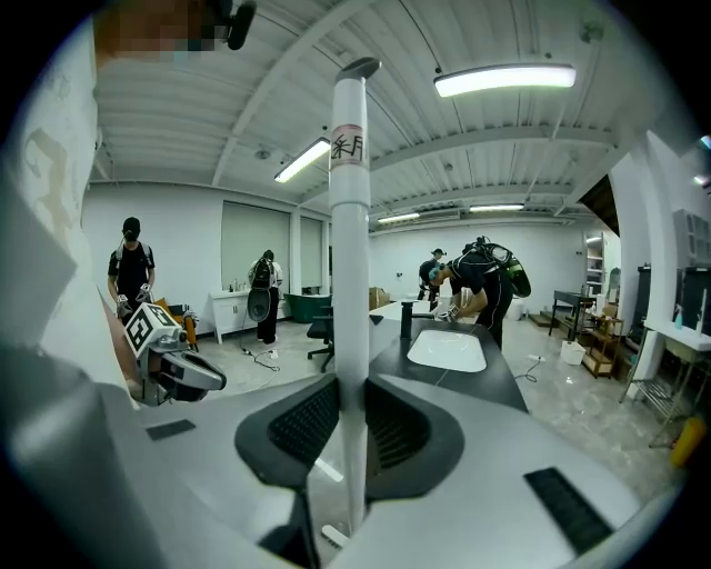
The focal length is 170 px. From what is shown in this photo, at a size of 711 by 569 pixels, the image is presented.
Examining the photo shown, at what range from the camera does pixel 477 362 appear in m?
0.509

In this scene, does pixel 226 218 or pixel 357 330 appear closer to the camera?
pixel 357 330

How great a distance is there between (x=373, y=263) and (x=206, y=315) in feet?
15.769

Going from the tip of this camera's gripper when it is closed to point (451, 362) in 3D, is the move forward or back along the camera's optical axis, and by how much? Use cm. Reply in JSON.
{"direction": "forward", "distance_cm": 43.2}

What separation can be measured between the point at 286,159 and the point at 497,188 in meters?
3.855

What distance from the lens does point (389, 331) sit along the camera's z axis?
5.876ft

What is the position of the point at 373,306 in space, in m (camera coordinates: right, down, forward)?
(0.449, 0.390, 4.256)

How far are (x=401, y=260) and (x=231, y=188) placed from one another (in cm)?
462.8

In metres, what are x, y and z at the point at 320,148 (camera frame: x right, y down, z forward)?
(-0.404, -1.615, 1.545)

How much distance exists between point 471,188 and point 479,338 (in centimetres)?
353.1

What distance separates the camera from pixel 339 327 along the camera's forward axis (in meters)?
0.085

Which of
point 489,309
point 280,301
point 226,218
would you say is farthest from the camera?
point 280,301

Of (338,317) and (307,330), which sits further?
(307,330)

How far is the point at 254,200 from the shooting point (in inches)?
111.07

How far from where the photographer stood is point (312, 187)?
3065 millimetres

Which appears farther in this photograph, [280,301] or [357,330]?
[280,301]

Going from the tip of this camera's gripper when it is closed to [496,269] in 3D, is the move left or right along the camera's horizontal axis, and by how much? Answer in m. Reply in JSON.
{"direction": "right", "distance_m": 1.088}

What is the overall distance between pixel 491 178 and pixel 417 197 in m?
1.630

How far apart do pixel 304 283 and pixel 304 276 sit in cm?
19.5

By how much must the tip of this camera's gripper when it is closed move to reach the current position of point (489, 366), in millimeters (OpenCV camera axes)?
(471, 209, 360)

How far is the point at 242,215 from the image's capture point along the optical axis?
8.985ft

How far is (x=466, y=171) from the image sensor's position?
2.279m

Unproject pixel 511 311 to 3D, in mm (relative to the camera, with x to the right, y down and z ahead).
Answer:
(4060, 542, 3453)

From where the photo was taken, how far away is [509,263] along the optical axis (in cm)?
105.7

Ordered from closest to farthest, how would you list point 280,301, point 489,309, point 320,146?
1. point 489,309
2. point 320,146
3. point 280,301

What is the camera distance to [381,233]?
5.145 m

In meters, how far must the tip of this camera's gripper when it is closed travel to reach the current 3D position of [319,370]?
1.883
